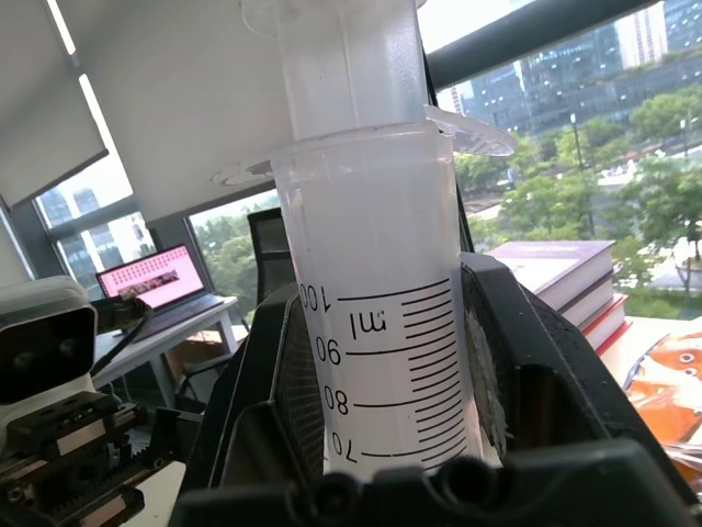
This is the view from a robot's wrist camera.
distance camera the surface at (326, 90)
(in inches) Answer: About 3.0 inches
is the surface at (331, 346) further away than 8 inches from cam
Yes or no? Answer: No
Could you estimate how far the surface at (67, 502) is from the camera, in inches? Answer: About 6.1 inches
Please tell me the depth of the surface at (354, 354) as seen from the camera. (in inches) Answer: About 3.2 inches
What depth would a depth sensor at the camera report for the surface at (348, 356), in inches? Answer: About 3.2 inches
